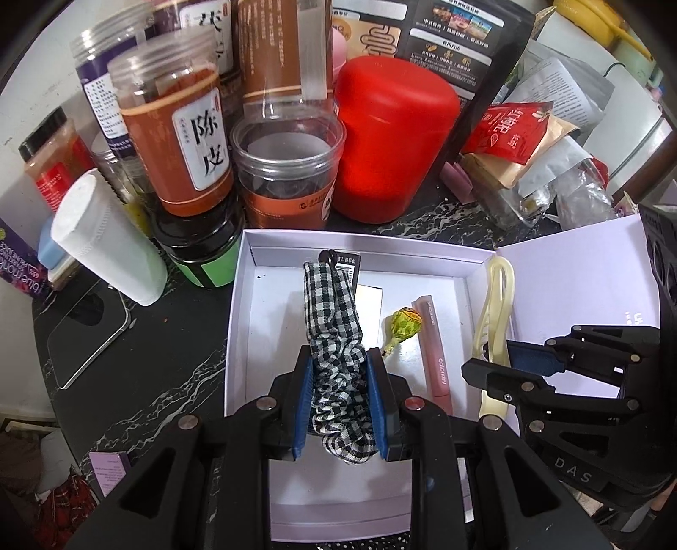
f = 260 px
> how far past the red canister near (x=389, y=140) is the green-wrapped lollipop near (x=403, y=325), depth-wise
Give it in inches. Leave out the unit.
1.6
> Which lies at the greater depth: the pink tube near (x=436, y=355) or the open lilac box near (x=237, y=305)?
pink tube
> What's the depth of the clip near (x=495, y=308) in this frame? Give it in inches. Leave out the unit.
5.3
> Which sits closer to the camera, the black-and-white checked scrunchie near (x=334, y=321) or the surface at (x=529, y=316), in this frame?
black-and-white checked scrunchie near (x=334, y=321)
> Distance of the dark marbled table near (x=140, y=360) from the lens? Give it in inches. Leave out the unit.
7.1
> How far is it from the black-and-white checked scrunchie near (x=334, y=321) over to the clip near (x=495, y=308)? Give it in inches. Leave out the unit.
3.9
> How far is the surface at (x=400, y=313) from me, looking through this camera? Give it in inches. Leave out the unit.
8.2
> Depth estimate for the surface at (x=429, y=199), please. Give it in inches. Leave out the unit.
11.6
